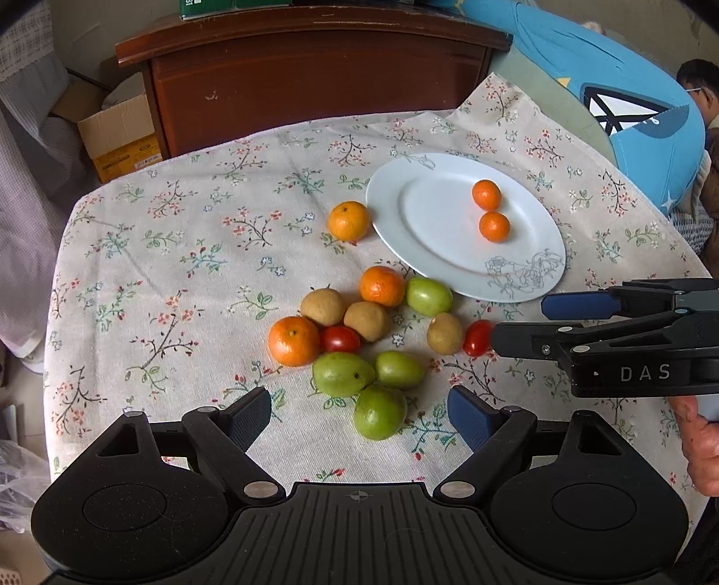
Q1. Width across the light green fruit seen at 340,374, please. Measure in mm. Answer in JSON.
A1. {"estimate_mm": 36}

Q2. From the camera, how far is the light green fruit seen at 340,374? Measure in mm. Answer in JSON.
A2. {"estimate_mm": 188}

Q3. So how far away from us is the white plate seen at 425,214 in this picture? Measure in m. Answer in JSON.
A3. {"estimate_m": 0.302}

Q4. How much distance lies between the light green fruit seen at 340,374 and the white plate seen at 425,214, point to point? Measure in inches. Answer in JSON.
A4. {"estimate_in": 7.3}

